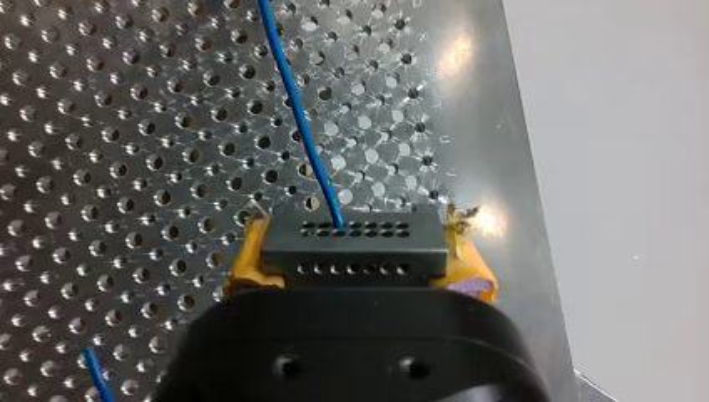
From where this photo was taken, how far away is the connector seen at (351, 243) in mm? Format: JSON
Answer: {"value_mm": 113}
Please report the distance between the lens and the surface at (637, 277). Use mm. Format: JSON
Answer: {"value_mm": 322}
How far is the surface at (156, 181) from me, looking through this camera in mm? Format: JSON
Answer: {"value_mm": 283}
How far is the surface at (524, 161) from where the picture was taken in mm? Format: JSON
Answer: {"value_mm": 298}
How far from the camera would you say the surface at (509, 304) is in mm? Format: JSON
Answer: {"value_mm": 299}
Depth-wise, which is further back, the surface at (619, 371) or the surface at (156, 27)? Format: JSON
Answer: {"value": "surface at (619, 371)"}
